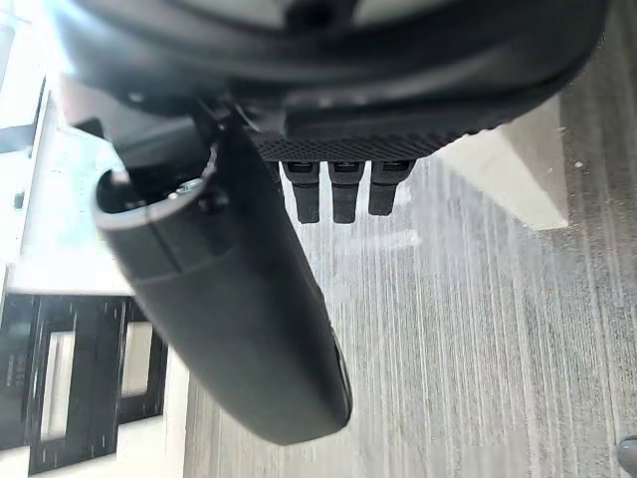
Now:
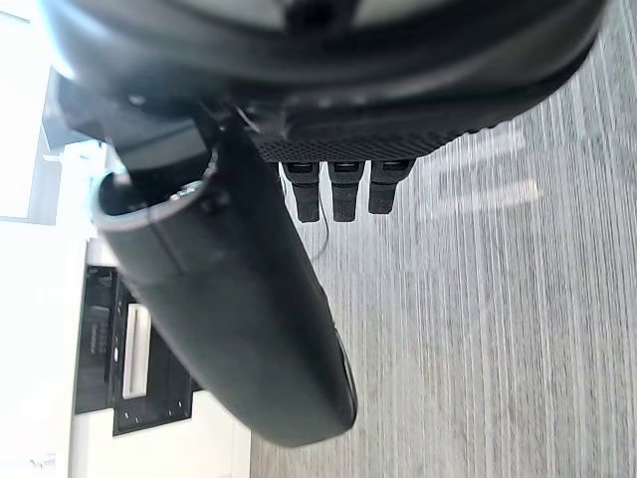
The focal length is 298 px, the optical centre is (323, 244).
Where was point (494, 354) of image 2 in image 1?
[385, 374]
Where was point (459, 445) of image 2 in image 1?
[359, 457]
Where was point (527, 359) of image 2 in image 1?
[407, 378]
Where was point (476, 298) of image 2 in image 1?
[373, 327]
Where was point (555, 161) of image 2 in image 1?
[426, 220]
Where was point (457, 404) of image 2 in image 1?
[358, 420]
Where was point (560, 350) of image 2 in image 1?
[429, 369]
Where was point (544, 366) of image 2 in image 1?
[418, 384]
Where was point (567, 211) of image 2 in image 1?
[433, 259]
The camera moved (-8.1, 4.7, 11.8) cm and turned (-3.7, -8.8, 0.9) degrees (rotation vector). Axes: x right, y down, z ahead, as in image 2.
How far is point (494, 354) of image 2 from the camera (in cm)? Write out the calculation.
Match in image 1: (385, 374)
Lens distortion: small
Without the rotation = (385, 374) rotated by (3.7, 8.8, -0.9) degrees = (434, 356)
Disparity in x = 434 − 494 = -60 px
Pixels from centre = 434 − 323 = 111 px
Depth = (focal length × move right − pixels from centre × move ahead) / disparity = (298 × (-8.1) − 111 × 11.8) / (-60) = (-2413.8 − 1309.8) / (-60) = -3723.6 / (-60) = 62.1 cm
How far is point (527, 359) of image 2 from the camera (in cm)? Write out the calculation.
Match in image 1: (407, 378)
Lens distortion: small
Without the rotation = (407, 378) rotated by (3.7, 8.8, -0.9) degrees = (458, 361)
Disparity in x = 458 − 527 = -69 px
Pixels from centre = 458 − 323 = 135 px
Depth = (focal length × move right − pixels from centre × move ahead) / disparity = (298 × (-8.1) − 135 × 11.8) / (-69) = (-2413.8 − 1593) / (-69) = -4006.8 / (-69) = 58.1 cm
